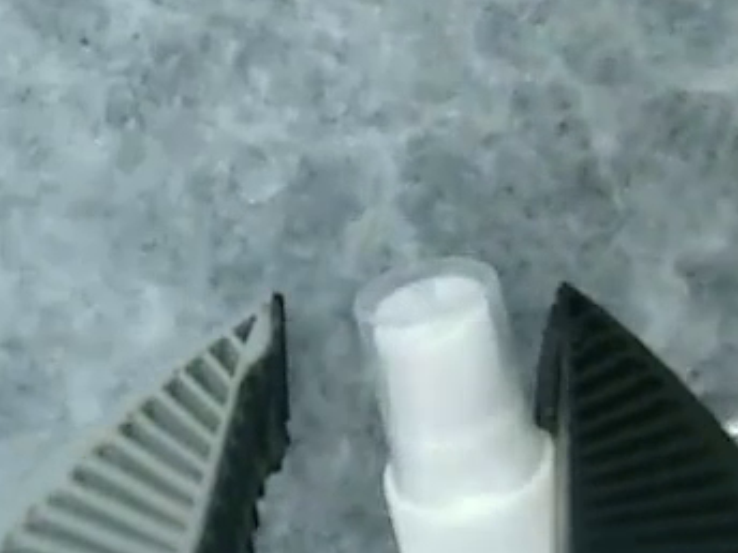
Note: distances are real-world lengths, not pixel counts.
How far would I have to move to get from the point at (434, 496) to the point at (63, 491) in a straight line?

approx. 39 mm

Give the depth of the point at (498, 431) relative to the camera.

approx. 107 mm

Quick one: depth of the point at (434, 496)?

approx. 107 mm

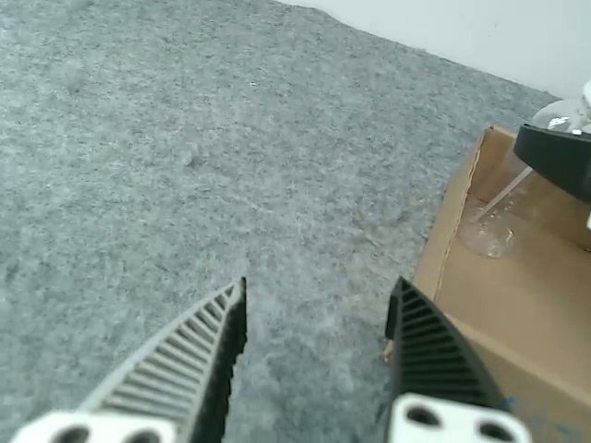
How far would I have to move to get from the point at (585, 370) to the point at (535, 243) in a straight line?

approx. 84 mm

Give the depth of the point at (535, 243) relative to the camera.

approx. 271 mm

Quick one: depth of the point at (479, 218)?

approx. 277 mm

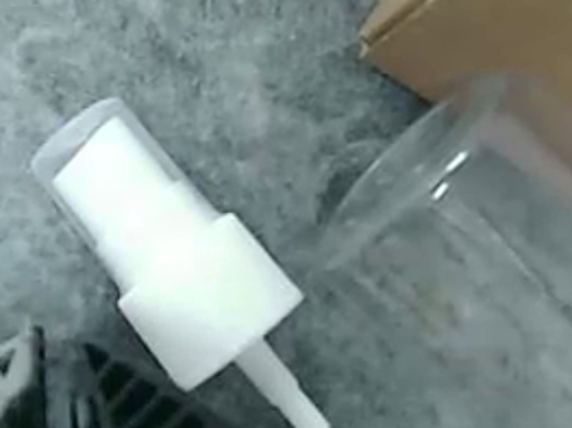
How far would I have to move to get from the point at (470, 198) to the point at (98, 233) in a straight line?

approx. 60 mm

Give the depth of the point at (79, 101) relative to the camera.

approx. 147 mm

Quick one: depth of the point at (98, 233)?

approx. 133 mm

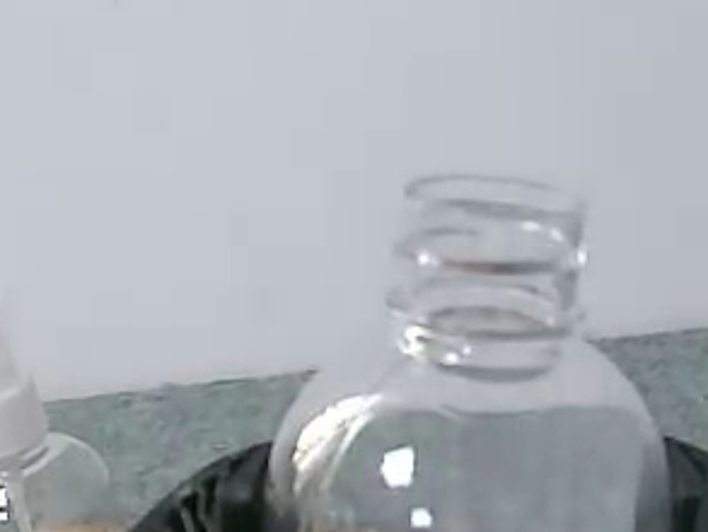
How far would I have to move to get from the point at (291, 100) to the point at (484, 93) in a straight line?

approx. 80 mm

Give the depth of the point at (291, 100) relative to the camera.

approx. 455 mm

Quick one: depth of the point at (180, 68)?

approx. 454 mm

